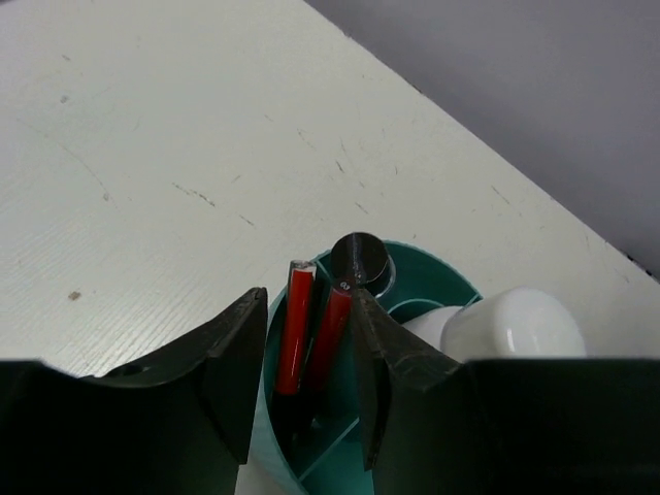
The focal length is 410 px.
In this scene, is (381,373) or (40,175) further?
(40,175)

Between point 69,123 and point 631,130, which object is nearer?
point 69,123

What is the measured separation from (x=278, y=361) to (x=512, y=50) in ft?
1.356

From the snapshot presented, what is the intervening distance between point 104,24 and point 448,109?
0.378 m

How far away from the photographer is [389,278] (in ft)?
0.685

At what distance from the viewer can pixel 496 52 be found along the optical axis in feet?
1.420

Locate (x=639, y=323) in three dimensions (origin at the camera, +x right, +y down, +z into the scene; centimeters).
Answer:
(33.8, 7.6, 42.6)

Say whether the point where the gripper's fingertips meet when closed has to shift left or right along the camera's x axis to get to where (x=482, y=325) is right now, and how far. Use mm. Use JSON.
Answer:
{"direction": "right", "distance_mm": 57}

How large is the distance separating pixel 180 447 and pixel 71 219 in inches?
10.20

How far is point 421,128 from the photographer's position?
1.421 ft

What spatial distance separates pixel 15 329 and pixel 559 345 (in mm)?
277

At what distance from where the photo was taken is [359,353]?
0.356 ft

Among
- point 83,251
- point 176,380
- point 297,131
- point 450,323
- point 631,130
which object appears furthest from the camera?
point 631,130

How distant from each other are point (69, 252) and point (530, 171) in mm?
495

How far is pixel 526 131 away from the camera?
0.471 m

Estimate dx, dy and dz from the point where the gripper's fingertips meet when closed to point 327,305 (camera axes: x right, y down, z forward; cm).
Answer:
(0.8, 0.9, 4.2)

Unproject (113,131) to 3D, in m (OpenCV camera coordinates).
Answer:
(-0.160, -0.092, 0.308)

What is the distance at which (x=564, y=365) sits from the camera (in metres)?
0.034

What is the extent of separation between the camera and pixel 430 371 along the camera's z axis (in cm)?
7.3

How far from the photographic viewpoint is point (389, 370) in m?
0.074

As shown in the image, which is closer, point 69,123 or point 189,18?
point 69,123

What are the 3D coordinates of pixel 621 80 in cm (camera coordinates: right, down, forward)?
(29.6, -16.9, 39.6)

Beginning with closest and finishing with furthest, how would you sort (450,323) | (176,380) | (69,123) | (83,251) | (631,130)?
1. (176,380)
2. (450,323)
3. (83,251)
4. (69,123)
5. (631,130)

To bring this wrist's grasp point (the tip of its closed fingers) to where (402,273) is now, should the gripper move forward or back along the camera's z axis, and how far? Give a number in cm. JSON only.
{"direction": "forward", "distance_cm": 10.7}

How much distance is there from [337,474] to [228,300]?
0.132 metres

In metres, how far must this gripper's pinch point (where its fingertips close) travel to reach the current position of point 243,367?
0.046

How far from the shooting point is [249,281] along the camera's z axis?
0.297 m
